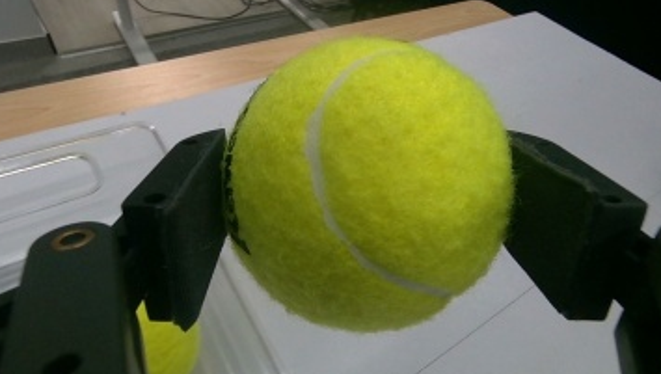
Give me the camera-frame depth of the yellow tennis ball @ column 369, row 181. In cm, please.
The camera is 7.8 cm from the yellow tennis ball @ column 369, row 181.

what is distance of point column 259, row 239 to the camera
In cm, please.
8.8 cm from the camera.

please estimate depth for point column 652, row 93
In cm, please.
About 49.4 cm from the camera.

